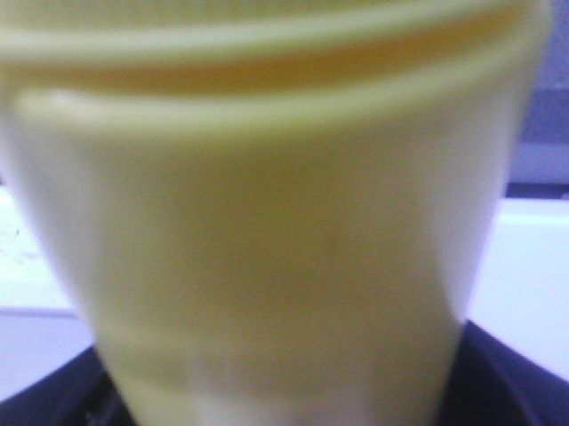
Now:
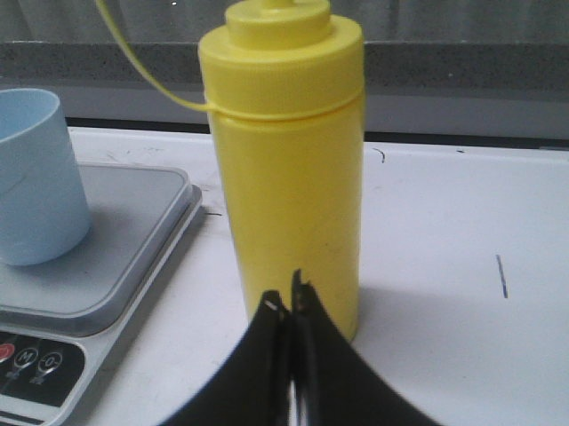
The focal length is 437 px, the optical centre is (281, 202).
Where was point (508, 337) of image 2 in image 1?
out of view
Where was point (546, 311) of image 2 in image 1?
out of view
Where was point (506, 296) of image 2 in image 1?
out of view
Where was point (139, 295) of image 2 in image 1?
out of view
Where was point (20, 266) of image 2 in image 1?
out of view
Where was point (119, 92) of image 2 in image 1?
out of view
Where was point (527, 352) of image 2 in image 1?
out of view
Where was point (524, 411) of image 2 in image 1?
out of view
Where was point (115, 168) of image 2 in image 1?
out of view
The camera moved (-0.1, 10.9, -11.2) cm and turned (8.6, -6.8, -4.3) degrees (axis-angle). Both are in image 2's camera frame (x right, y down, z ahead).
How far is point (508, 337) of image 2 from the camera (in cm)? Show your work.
Match in image 1: out of view, so can't triangulate
Estimated depth ≈ 24.0 cm
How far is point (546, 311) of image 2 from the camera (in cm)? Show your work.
Match in image 1: out of view, so can't triangulate
Estimated depth ≈ 25.2 cm
